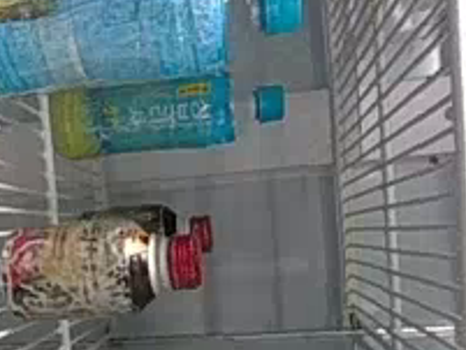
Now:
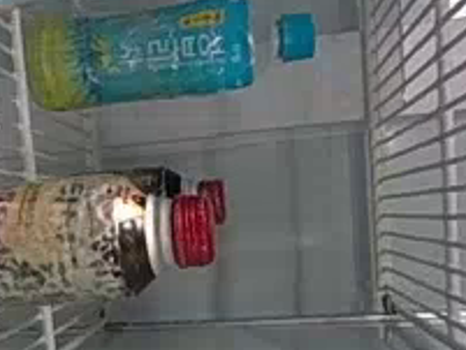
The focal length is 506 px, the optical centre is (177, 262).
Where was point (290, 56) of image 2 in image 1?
[265, 118]
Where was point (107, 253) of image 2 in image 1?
[120, 279]
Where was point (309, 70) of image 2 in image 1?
[282, 127]
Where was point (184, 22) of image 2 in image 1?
[179, 91]
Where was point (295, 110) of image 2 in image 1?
[274, 154]
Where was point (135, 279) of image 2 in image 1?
[139, 298]
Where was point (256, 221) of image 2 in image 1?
[241, 249]
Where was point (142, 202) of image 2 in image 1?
[146, 240]
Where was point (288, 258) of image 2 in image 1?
[270, 281]
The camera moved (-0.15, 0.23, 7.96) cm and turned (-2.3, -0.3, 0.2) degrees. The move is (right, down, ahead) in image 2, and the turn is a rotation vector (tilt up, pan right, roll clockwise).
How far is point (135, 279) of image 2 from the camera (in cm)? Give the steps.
Match in image 1: (139, 298)
Lens distortion: small
Corrected for the turn = (139, 298) rotated by (2.3, 0.3, -0.2) degrees = (142, 278)
Parallax in x = 142 - 135 = 7 px, too small to triangulate
Depth ≈ 24.4 cm
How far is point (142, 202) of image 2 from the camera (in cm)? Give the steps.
Match in image 1: (146, 240)
Lens distortion: small
Corrected for the turn = (146, 240) rotated by (2.3, 0.3, -0.2) degrees = (148, 220)
Parallax in y = 220 - 202 = 18 px
Pixels from centre = 220 - 262 = -42 px
Depth = (focal length · move down - pixels from centre · move ahead) / parallax = (506 · 0.23 - (-42) · 7.96) / 18 = (116.38 - (-334.32)) / 18 = 450.7 / 18 = 25.0 cm
